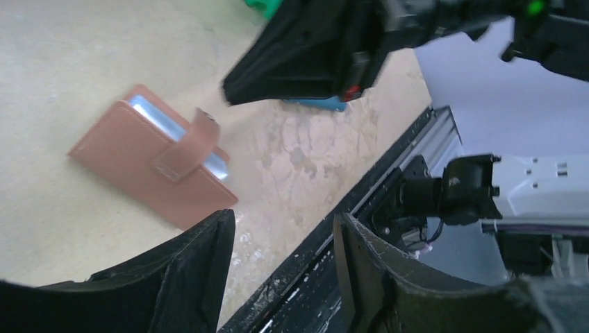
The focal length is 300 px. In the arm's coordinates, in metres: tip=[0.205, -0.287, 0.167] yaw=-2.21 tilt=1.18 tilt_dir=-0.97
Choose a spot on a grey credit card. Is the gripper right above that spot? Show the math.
Grey credit card: pixel (154, 114)
Going straight down, the gripper lands at: (179, 225)
Offset right in the image ≈ -0.040 m
Offset up in the image ≈ 0.081 m
Image right, in the arm's axes = (cos(yaw), sin(yaw)) = (cos(-2.21), sin(-2.21)) = (-0.597, -0.803)
Image up, in the arm's axes = (-sin(yaw), cos(yaw)) = (0.803, -0.597)
Move = offset right × image right + offset up × image up = -0.040 × (-0.597, -0.803) + 0.081 × (0.803, -0.597) = (0.089, -0.016) m
Goal = tip + move = (0.205, -0.287) + (0.089, -0.016) = (0.294, -0.303) m
Length of the move = √(0.089² + (-0.016)²) = 0.090 m
Lined up (within 0.02 m)? 0.090 ≥ 0.02, so no
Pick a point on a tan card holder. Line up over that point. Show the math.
Tan card holder: pixel (152, 164)
Going straight down, the gripper lands at: (179, 225)
Offset right in the image ≈ -0.037 m
Offset up in the image ≈ 0.043 m
Image right, in the arm's axes = (cos(yaw), sin(yaw)) = (cos(-2.21), sin(-2.21)) = (-0.597, -0.803)
Image up, in the arm's axes = (-sin(yaw), cos(yaw)) = (0.803, -0.597)
Move = offset right × image right + offset up × image up = -0.037 × (-0.597, -0.803) + 0.043 × (0.803, -0.597) = (0.057, 0.004) m
Goal = tip + move = (0.205, -0.287) + (0.057, 0.004) = (0.262, -0.283) m
Length of the move = √(0.057² + 0.004²) = 0.057 m
Already lined up (within 0.02 m)? 0.057 ≥ 0.02, so no
